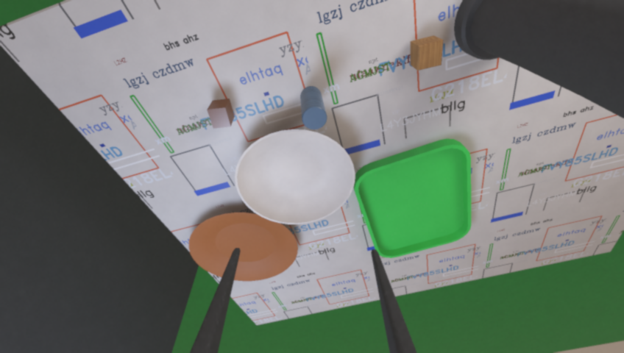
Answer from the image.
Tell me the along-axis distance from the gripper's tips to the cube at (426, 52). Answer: about 244 mm
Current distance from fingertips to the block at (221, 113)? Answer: about 253 mm
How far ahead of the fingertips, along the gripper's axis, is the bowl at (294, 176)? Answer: about 259 mm
